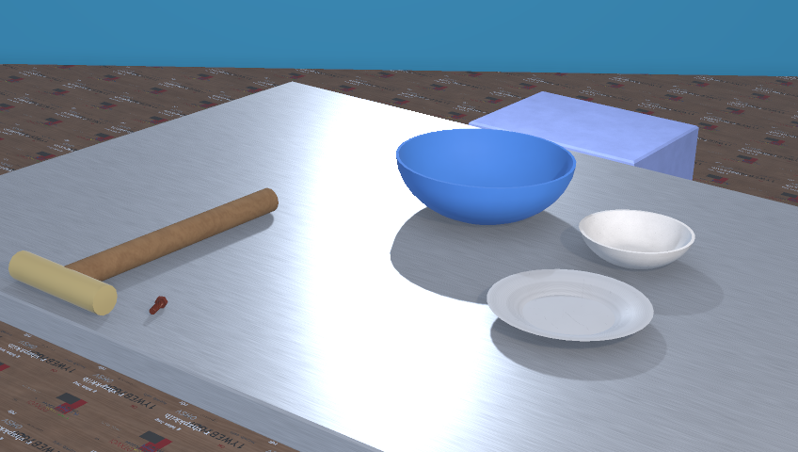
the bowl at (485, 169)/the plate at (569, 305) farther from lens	The bowl
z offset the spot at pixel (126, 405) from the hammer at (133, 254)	4.3 ft
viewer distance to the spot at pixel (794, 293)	4.0 ft
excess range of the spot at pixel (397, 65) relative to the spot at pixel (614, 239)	11.2 ft
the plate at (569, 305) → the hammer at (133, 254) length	1.3 ft
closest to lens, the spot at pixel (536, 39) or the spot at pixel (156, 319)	The spot at pixel (156, 319)
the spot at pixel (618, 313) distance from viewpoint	3.8 ft
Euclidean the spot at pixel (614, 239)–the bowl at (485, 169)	0.6 ft
